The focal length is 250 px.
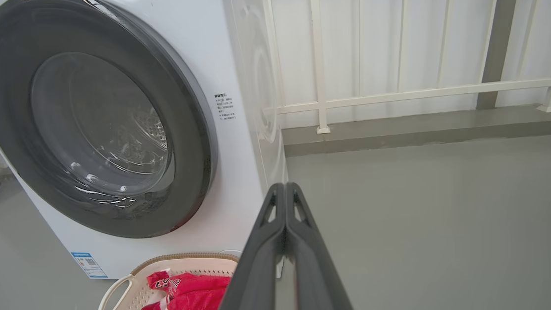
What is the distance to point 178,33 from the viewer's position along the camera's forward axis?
37.8cm

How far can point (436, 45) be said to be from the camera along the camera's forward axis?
114.8 centimetres

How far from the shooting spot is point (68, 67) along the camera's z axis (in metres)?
0.467

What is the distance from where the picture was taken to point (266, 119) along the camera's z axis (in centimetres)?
59.7

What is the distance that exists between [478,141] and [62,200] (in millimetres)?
1510

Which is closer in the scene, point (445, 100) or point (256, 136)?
point (256, 136)

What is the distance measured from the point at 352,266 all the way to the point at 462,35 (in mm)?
1219

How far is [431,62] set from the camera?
1.182 meters

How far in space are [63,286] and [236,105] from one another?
0.837m

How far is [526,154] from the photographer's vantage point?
920 mm

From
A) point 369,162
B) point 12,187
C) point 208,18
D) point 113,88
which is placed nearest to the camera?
point 208,18

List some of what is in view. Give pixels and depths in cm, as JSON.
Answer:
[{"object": "white railing", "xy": [406, 94], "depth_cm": 117.0}]

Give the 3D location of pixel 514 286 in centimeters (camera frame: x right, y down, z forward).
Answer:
(50.9, 28.1, 49.4)

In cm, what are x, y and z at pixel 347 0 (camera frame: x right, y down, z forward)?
(32.9, -71.6, 109.4)

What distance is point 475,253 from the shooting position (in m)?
0.586

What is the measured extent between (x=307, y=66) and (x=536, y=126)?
1090mm

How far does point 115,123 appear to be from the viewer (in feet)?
1.678
